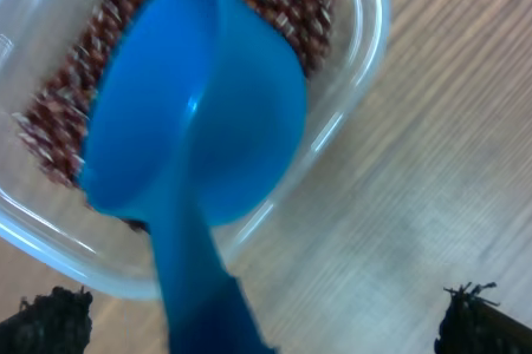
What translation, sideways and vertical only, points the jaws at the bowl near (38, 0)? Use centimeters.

11.3 left / 7.0 up

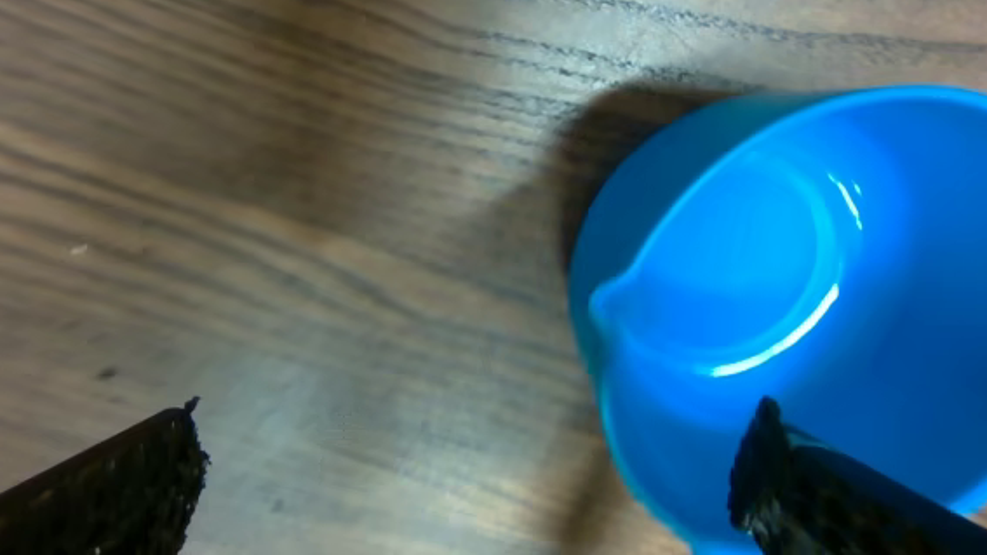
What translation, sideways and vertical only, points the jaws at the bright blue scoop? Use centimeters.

7.9 right / 0.7 up

